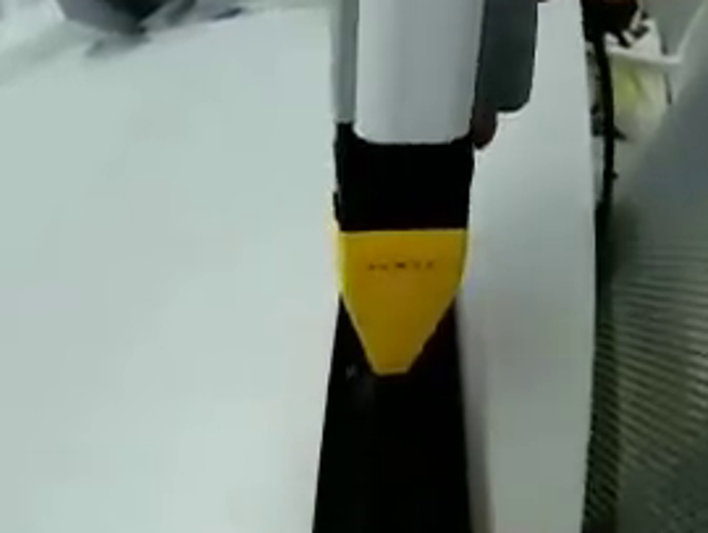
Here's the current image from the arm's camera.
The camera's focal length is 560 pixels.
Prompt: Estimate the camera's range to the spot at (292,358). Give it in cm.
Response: 17.9 cm

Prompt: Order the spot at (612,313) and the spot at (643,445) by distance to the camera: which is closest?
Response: the spot at (643,445)

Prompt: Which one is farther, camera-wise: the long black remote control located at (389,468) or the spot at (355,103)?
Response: the long black remote control located at (389,468)

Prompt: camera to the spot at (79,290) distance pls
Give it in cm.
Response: 21.4 cm

